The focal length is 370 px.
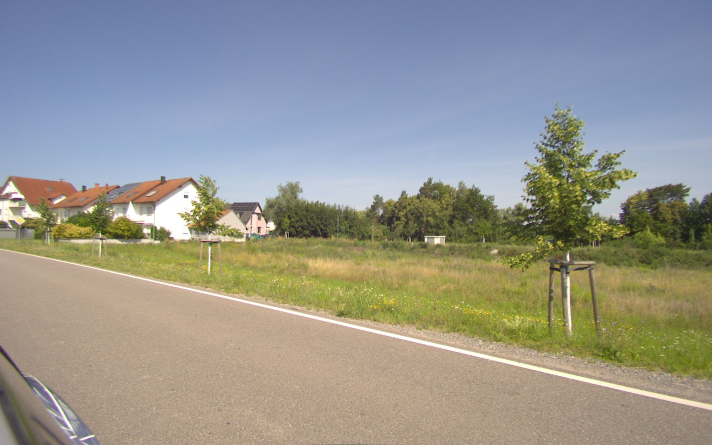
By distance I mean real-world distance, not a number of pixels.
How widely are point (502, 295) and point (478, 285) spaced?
226 centimetres

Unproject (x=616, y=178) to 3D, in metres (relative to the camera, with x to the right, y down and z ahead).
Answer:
(4.00, -0.62, 5.57)

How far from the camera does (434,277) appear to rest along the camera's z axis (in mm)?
29269

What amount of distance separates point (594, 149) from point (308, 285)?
21.9m

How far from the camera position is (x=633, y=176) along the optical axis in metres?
5.54

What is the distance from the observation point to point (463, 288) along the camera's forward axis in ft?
76.1

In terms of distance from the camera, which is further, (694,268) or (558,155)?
(694,268)

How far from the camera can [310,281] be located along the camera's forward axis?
28.5 meters

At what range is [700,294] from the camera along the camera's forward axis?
21.4 metres

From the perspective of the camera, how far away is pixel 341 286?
1043 inches

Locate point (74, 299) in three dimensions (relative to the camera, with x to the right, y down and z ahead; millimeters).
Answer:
(-5946, 1641, 7975)

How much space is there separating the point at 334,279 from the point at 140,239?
119ft

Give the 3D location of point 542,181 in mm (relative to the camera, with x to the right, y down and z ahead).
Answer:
(3368, -674, 6485)

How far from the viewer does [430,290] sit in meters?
24.1

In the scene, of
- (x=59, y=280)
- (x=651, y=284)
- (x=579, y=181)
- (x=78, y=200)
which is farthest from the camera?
(x=78, y=200)

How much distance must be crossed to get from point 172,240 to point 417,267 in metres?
38.8

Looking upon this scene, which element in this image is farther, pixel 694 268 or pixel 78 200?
pixel 78 200

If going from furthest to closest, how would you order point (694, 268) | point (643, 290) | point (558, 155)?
point (694, 268) → point (643, 290) → point (558, 155)

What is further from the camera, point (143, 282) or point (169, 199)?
point (169, 199)

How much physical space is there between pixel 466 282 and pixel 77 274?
22.7 meters

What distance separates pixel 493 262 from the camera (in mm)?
47541

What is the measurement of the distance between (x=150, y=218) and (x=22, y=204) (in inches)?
1780

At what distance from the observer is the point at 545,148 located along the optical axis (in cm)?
682
